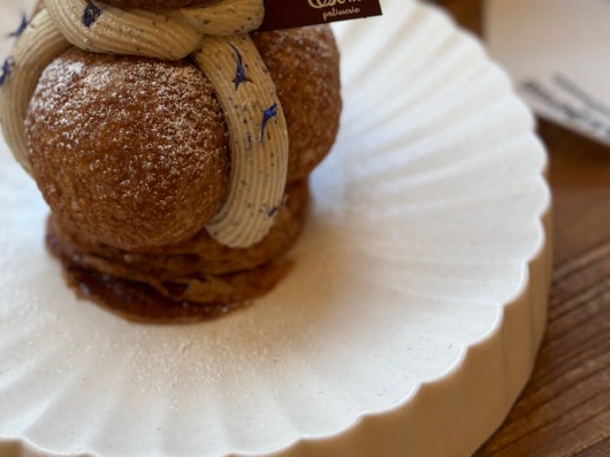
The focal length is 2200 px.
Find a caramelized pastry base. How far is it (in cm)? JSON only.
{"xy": [180, 269], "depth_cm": 45.2}
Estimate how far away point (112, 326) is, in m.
0.445
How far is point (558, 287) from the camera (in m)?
0.469
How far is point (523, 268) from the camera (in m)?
0.442
